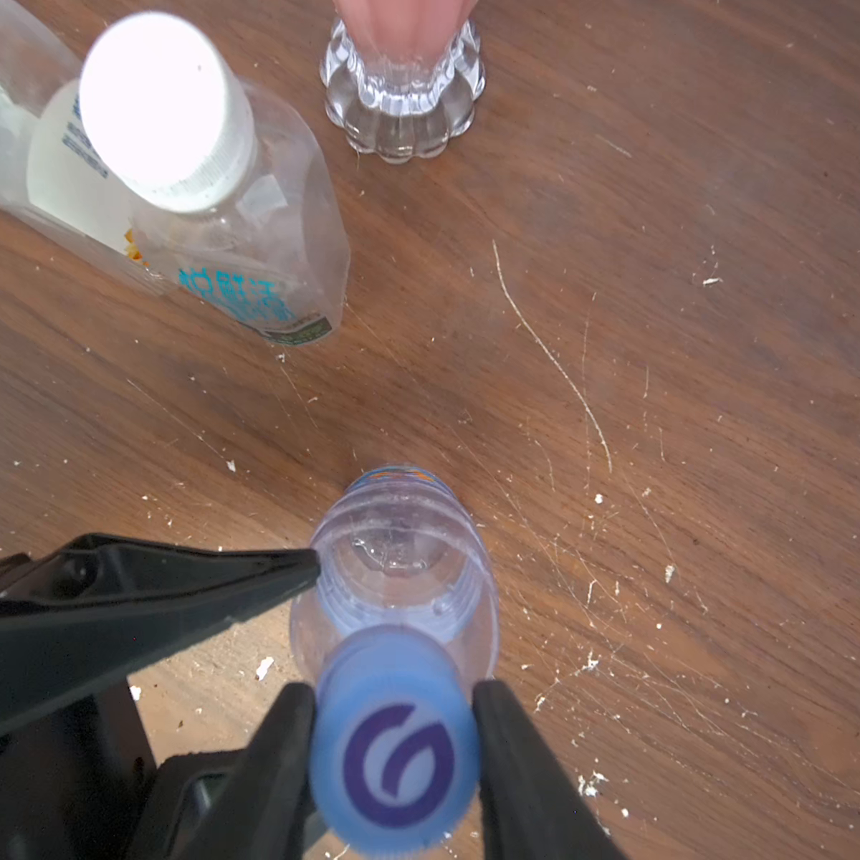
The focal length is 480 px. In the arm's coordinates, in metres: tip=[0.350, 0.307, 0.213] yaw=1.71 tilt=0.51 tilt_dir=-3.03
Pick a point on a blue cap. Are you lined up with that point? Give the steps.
Blue cap: at (395, 736)
Spot straight below the gripper: (376, 708)
Error right in the image ≈ 0.003 m
Error up in the image ≈ 0.003 m
Image right, in the arm's axes = (cos(yaw), sin(yaw)) = (cos(1.71), sin(1.71)) = (-0.139, 0.990)
Image up, in the arm's axes = (-sin(yaw), cos(yaw)) = (-0.990, -0.139)
Move = error right × image right + error up × image up = 0.003 × (-0.139, 0.990) + 0.003 × (-0.990, -0.139) = (-0.003, 0.003) m
Goal = tip + move = (0.350, 0.307) + (-0.003, 0.003) = (0.347, 0.310) m
Distance to move = √((-0.003)² + 0.003²) = 0.004 m
Lined up (within 0.02 m)? 0.004 < 0.02, so yes
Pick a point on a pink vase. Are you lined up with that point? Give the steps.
Pink vase: at (400, 67)
Spot straight below the gripper: (376, 708)
Error right in the image ≈ 0.013 m
Error up in the image ≈ 0.223 m
Image right, in the arm's axes = (cos(yaw), sin(yaw)) = (cos(1.71), sin(1.71)) = (-0.139, 0.990)
Image up, in the arm's axes = (-sin(yaw), cos(yaw)) = (-0.990, -0.139)
Move = error right × image right + error up × image up = 0.013 × (-0.139, 0.990) + 0.223 × (-0.990, -0.139) = (-0.223, -0.018) m
Goal = tip + move = (0.350, 0.307) + (-0.223, -0.018) = (0.127, 0.289) m
Distance to move = √((-0.223)² + (-0.018)²) = 0.224 m
Lined up (within 0.02 m)? 0.224 ≥ 0.02, so no
